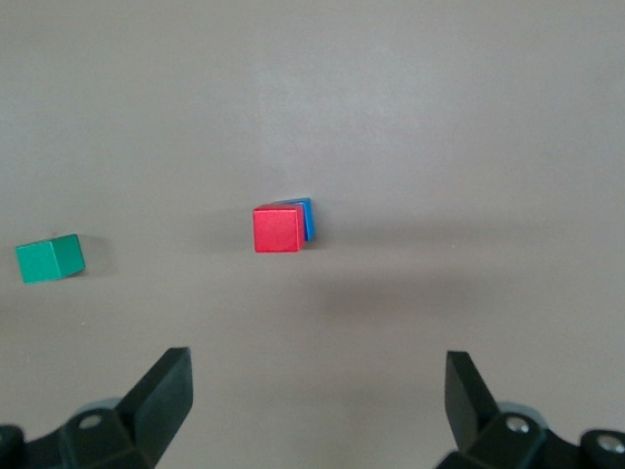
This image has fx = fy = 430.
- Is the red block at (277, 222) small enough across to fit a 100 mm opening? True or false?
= True
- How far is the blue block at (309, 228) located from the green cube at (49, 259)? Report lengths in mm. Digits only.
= 329
